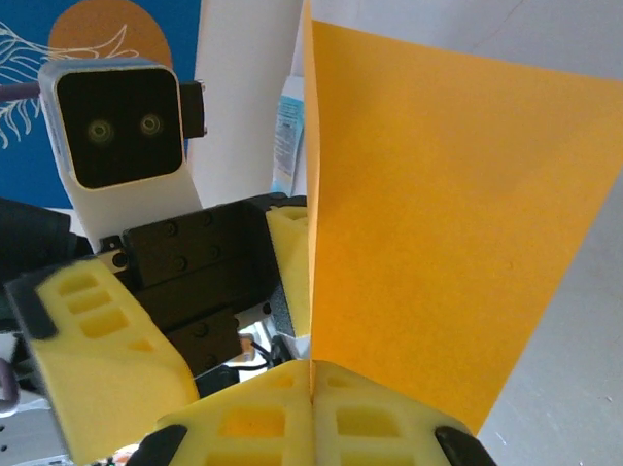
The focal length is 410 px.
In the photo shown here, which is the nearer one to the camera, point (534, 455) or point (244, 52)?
point (534, 455)

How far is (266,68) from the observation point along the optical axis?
626mm

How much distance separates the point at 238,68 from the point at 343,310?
0.564m

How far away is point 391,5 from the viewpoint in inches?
13.86

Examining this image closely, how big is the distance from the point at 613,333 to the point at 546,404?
53 millimetres

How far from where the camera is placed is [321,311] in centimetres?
13.6

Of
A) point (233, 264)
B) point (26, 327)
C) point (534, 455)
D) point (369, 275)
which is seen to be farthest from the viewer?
point (534, 455)

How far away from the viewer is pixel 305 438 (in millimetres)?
60

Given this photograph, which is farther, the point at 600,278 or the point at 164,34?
the point at 164,34

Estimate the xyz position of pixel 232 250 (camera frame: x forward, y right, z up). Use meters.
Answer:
(0.182, -0.036, -0.008)

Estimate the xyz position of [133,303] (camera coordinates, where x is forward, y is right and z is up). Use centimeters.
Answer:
(11.0, -4.9, -2.0)

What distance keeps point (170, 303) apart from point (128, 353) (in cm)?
7.5

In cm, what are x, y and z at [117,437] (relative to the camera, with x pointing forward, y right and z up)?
(9.4, -4.6, -4.8)

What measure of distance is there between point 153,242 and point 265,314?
0.067m

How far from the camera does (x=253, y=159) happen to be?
0.674 meters

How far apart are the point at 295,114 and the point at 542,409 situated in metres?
0.427

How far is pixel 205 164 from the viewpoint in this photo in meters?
0.650

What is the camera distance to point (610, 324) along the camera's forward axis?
0.591 ft

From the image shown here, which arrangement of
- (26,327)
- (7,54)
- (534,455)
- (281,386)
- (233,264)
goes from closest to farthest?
(281,386), (26,327), (233,264), (534,455), (7,54)

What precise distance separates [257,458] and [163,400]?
42mm

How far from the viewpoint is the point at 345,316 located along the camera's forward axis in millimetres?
138

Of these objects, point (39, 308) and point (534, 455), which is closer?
point (39, 308)

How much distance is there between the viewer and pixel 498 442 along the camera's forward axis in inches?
9.07
